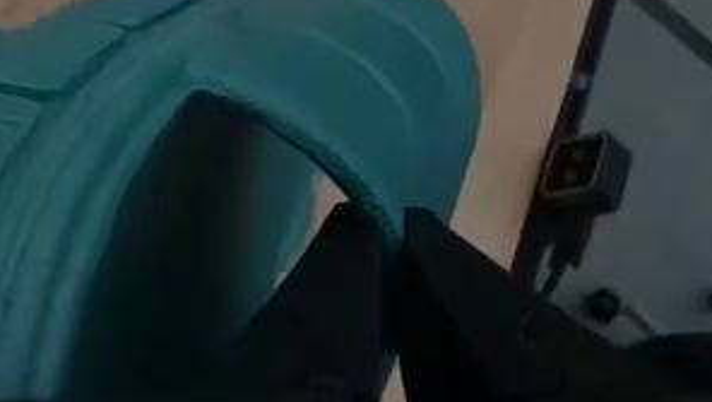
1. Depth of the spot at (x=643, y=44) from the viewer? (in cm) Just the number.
211.2
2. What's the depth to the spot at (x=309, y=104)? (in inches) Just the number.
4.0
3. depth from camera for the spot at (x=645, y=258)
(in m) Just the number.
1.970
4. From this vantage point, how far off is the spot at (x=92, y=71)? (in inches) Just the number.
3.7
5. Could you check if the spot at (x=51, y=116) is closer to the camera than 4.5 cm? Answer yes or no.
No
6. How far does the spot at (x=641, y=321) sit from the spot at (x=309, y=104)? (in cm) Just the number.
190.9
